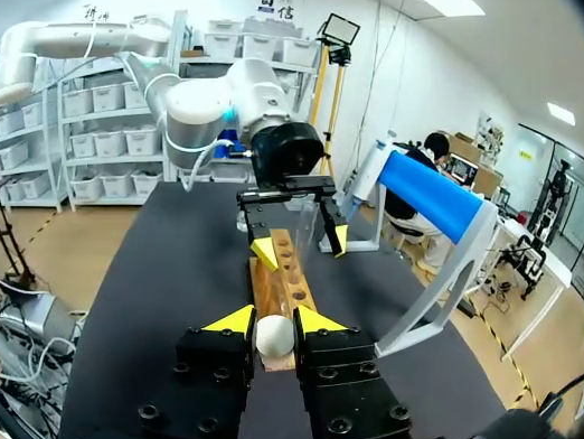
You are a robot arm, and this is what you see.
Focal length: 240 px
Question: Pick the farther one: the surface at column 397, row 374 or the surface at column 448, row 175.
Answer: The surface at column 448, row 175

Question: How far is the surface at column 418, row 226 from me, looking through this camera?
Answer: About 1.58 metres

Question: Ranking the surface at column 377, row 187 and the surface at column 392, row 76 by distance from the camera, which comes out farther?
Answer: The surface at column 392, row 76

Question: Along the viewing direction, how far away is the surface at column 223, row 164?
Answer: About 2.13 metres

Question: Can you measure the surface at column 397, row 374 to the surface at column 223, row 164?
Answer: About 2.16 metres

